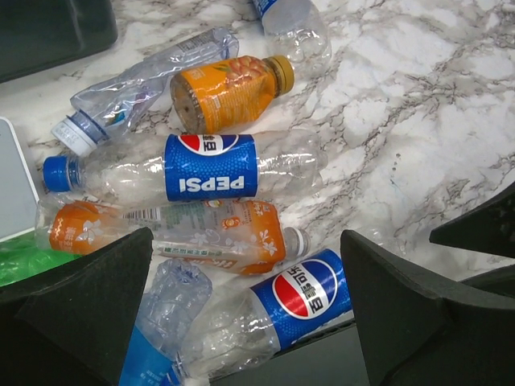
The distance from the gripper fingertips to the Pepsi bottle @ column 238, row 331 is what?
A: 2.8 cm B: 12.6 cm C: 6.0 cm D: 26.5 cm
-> B
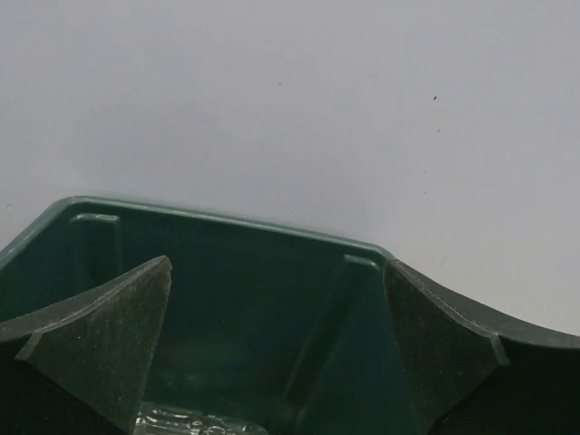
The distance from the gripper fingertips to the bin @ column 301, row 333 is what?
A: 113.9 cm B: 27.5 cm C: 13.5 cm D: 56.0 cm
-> B
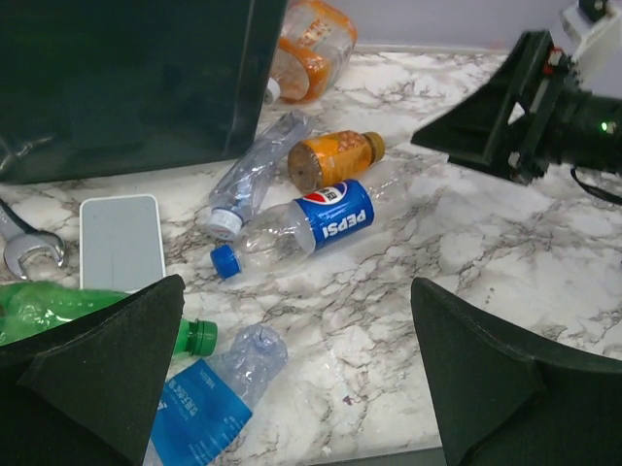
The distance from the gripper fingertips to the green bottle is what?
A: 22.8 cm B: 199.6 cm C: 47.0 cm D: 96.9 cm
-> A
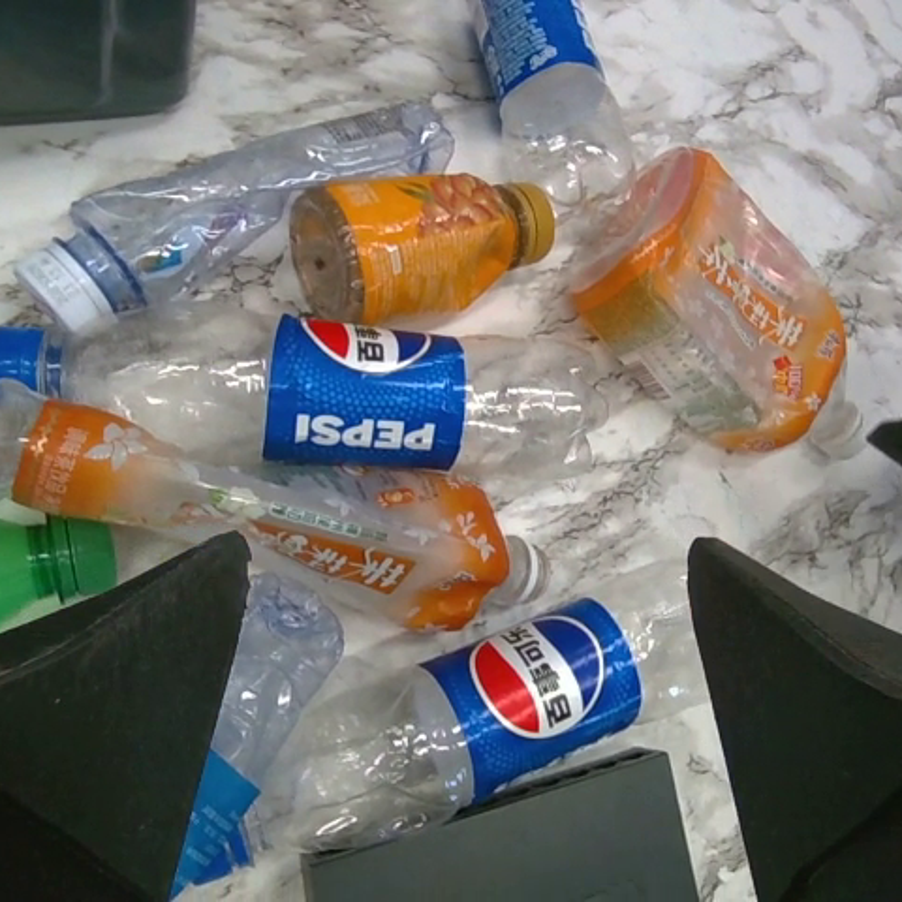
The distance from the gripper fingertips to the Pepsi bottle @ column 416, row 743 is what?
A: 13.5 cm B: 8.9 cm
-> A
